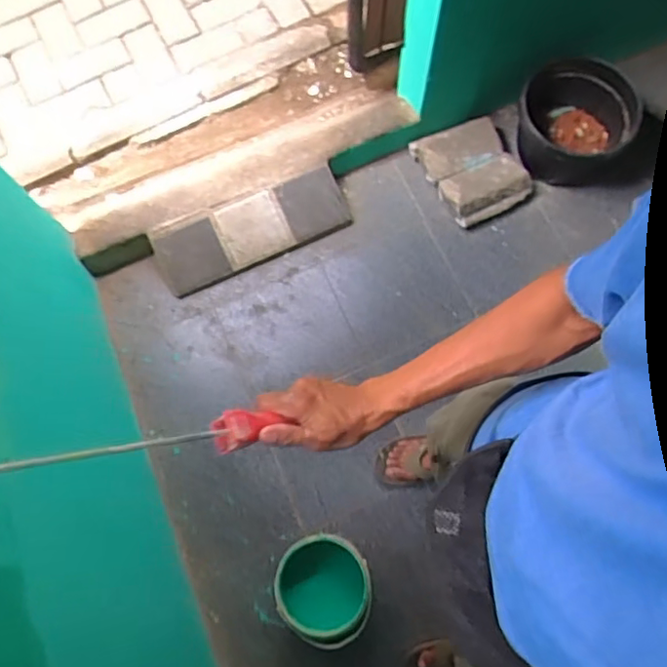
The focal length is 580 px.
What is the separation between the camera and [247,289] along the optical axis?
1.535 metres

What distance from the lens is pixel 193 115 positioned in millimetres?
1679

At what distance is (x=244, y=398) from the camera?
146.6 cm

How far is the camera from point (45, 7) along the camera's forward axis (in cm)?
178.7

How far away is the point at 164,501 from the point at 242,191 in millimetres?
793

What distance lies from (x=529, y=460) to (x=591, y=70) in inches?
56.08

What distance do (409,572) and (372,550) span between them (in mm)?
96

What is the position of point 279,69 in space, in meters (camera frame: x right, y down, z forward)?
(-0.159, -0.774, 1.705)

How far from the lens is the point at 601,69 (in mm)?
1529

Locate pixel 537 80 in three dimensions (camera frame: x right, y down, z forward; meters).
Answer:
(0.541, -0.670, 1.538)

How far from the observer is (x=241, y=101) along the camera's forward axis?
169.7cm

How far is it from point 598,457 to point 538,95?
141.6 centimetres

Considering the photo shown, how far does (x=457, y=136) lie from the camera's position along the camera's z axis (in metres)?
1.610

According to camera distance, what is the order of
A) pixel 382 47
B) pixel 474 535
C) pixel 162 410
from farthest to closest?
pixel 382 47, pixel 162 410, pixel 474 535

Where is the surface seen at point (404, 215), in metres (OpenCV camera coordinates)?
(0.195, -0.326, 1.601)

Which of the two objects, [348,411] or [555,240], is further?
[555,240]

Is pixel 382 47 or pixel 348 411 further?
pixel 382 47

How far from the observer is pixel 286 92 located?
67.41 inches

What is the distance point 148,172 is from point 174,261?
0.347m

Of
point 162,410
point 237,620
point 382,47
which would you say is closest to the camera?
point 237,620

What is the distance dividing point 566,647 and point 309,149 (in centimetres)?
137.1

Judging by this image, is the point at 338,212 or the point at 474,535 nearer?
the point at 474,535

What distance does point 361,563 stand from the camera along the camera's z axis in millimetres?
1168
